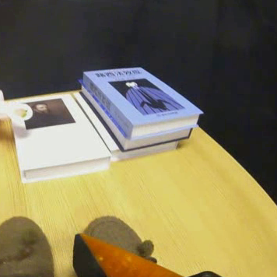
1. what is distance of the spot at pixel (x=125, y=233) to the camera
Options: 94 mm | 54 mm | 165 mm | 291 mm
291 mm
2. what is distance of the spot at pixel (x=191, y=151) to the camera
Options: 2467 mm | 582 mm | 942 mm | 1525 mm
582 mm
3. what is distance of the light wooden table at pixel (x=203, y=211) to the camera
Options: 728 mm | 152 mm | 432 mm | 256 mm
432 mm
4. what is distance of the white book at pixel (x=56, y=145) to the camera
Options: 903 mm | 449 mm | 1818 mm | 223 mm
449 mm
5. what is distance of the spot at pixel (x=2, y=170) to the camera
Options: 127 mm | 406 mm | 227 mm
406 mm
